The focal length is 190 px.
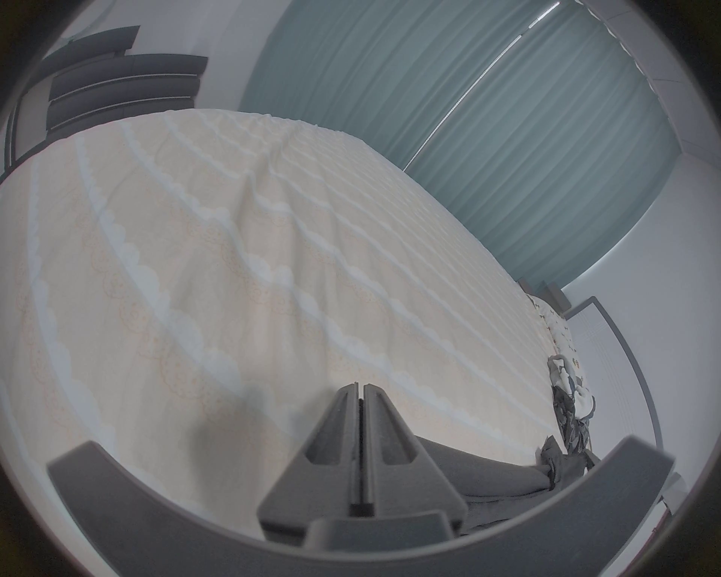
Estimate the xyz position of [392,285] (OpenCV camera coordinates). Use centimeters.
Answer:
(3.8, -0.4, 23.2)

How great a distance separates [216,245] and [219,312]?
0.171 feet

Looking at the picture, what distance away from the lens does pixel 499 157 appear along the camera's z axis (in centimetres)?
100.3

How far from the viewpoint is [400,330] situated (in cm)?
19.5

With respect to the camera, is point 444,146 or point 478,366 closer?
point 478,366

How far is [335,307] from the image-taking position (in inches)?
6.49

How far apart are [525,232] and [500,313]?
1305 millimetres

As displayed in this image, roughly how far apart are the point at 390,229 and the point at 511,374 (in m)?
0.351

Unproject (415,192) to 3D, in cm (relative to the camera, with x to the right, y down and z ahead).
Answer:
(22.2, -38.4, 71.0)

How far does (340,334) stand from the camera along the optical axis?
152 millimetres

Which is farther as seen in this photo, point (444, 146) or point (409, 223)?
point (444, 146)

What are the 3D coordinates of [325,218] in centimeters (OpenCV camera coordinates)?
(-4.4, -8.9, 23.5)

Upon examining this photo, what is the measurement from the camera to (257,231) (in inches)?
6.34

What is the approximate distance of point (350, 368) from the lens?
0.140 m

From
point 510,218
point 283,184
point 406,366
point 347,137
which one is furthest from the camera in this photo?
point 510,218

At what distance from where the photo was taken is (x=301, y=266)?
0.542ft

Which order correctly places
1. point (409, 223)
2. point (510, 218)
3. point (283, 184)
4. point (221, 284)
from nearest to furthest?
1. point (221, 284)
2. point (283, 184)
3. point (409, 223)
4. point (510, 218)

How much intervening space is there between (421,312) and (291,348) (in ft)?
0.548

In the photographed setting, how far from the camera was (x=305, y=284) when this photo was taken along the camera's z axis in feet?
0.519

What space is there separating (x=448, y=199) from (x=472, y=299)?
3.961 feet

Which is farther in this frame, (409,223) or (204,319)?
(409,223)

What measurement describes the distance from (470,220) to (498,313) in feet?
3.774

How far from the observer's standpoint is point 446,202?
4.229 ft
